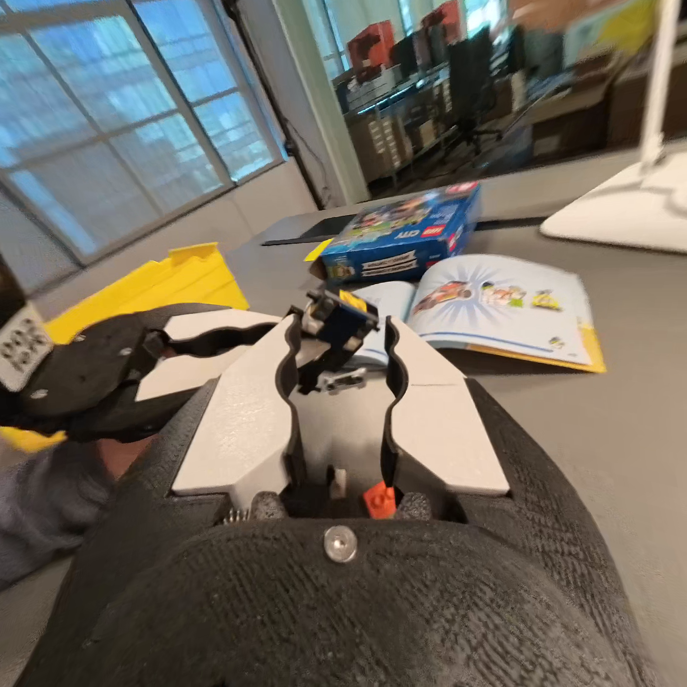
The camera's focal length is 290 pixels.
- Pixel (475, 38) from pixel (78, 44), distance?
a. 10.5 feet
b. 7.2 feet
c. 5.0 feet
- a. 10.5 feet
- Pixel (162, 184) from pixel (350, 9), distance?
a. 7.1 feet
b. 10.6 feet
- b. 10.6 feet
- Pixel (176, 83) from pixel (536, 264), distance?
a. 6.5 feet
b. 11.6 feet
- b. 11.6 feet
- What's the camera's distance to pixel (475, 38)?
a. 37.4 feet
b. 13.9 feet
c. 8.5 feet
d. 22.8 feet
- c. 8.5 feet
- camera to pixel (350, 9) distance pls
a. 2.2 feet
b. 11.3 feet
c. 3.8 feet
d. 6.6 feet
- b. 11.3 feet
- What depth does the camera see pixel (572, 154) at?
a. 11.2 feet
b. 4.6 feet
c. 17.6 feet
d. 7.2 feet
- d. 7.2 feet
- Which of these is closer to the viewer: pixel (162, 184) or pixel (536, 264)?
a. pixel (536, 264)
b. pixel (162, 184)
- a. pixel (536, 264)
